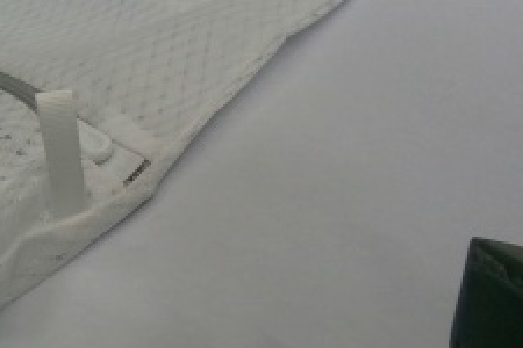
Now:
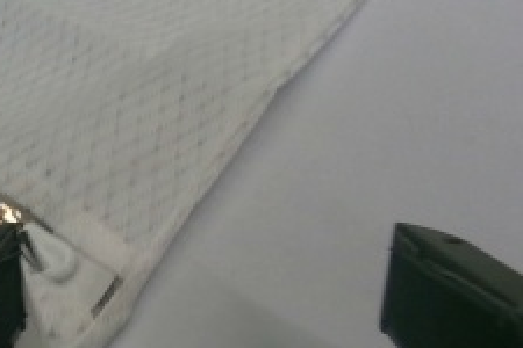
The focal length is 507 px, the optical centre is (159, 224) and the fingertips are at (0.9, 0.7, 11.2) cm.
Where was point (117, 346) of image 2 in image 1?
[142, 213]
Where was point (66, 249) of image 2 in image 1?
[105, 138]
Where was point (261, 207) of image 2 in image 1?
[271, 120]
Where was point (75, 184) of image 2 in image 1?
[116, 92]
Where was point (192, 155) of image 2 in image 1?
[215, 78]
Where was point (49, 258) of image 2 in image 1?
[90, 145]
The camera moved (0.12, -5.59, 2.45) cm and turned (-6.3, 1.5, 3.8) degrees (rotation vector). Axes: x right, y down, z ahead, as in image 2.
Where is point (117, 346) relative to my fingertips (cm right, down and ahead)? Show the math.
In image 1: (142, 213)
Lens distortion: small
With the camera's turn undone = (142, 213) rotated by (6.3, -1.5, -3.8) degrees = (126, 158)
Disparity in y = 158 - 346 = -188 px
Pixels from centre = 158 - 224 = -66 px
Depth = (focal length * move down - pixels from centre * move ahead) / disparity = (507 * (-5.59) - (-66) * 2.45) / (-188) = (-2834.13 - (-161.7)) / (-188) = -2672.43 / (-188) = 14.2 cm
Right of the camera = (x - centre x) * depth / focal length = (117 - 159) * 14.2 / 507 = -1.2 cm
Down from the camera = (y - centre y) * depth / focal length = (346 - 224) * 14.2 / 507 = 3.4 cm
From the fingertips = (right, down, depth) - fingertips = (-1.2, 3.4, 14.2) - (0.9, 0.7, 11.2) = (-2.1, 2.7, 3.0) cm
Between the fingers? no
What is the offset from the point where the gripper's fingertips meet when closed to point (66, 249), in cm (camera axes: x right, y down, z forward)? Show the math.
In image 1: (105, 138)
Lens distortion: small
With the camera's turn undone = (105, 138) rotated by (6.3, -1.5, -3.8) degrees = (82, 83)
Disparity in y = 83 - 249 = -166 px
Pixels from centre = 83 - 224 = -141 px
Depth = (focal length * move down - pixels from centre * move ahead) / disparity = (507 * (-5.59) - (-141) * 2.45) / (-166) = (-2834.13 - (-345.45)) / (-166) = -2488.68 / (-166) = 15.0 cm
Right of the camera = (x - centre x) * depth / focal length = (66 - 159) * 15.0 / 507 = -2.8 cm
Down from the camera = (y - centre y) * depth / focal length = (249 - 224) * 15.0 / 507 = 0.7 cm
From the fingertips = (right, down, depth) - fingertips = (-2.8, 0.7, 15.0) - (0.9, 0.7, 11.2) = (-3.7, 0.0, 3.8) cm
Between the fingers? no
